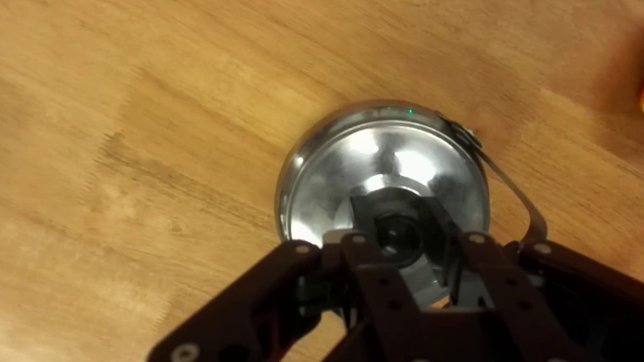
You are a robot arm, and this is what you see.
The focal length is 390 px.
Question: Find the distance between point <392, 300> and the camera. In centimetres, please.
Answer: It's roughly 9 centimetres from the lens.

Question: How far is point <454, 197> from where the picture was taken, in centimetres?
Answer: 18 centimetres or so.

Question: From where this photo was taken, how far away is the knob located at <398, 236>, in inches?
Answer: Close to 6 inches.

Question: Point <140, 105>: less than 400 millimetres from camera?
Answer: yes

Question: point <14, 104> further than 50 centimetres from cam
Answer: no

